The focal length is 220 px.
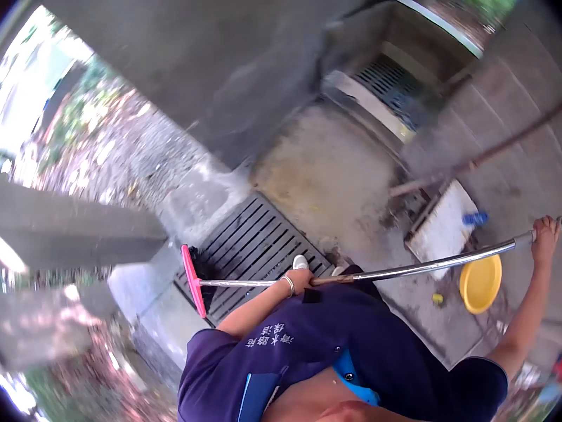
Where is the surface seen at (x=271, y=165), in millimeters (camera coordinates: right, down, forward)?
(-64, -311, 1453)

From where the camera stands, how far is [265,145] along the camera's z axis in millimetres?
1343

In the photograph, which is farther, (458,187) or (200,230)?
(200,230)

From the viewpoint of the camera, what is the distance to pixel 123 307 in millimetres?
1448

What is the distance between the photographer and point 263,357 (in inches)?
9.08

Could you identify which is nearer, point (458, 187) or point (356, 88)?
point (458, 187)

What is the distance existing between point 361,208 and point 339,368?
49.77 inches

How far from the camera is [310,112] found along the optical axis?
144.0cm

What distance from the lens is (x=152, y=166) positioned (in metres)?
1.731

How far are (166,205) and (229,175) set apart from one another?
0.571 metres

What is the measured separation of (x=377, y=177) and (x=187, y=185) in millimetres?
1371

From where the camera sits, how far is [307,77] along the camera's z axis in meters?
1.181

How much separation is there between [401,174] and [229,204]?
4.023 feet

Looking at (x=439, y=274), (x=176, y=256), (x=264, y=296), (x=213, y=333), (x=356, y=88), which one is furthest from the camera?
(x=176, y=256)

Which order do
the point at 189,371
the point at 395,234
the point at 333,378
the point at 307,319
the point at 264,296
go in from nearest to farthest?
the point at 333,378, the point at 189,371, the point at 307,319, the point at 264,296, the point at 395,234

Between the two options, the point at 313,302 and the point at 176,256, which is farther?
the point at 176,256

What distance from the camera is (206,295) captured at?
101.5cm

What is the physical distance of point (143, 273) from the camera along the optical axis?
142.0 centimetres

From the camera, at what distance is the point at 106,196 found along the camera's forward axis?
1.832 m

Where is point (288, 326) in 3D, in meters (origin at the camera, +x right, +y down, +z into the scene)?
(0.011, 0.166, 0.281)

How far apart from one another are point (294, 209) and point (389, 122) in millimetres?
835

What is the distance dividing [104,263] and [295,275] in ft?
5.295

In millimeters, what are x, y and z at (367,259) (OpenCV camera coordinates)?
(571, 320, 1325)
